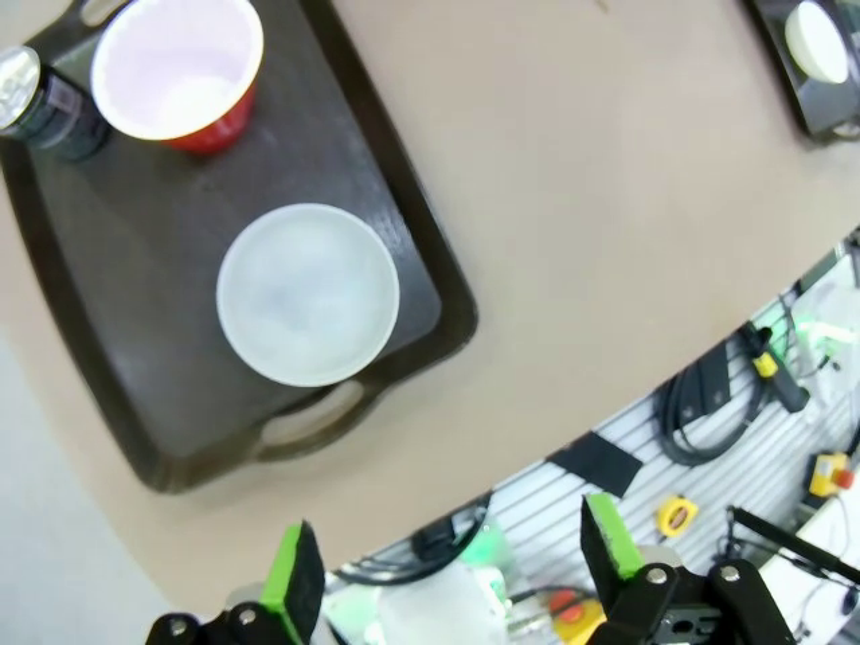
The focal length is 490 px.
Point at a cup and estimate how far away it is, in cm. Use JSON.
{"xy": [179, 70], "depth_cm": 21.2}
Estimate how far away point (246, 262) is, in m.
0.288
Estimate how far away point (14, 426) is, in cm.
30.2
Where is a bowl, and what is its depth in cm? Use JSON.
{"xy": [307, 294], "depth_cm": 31.8}
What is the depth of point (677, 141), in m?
0.389
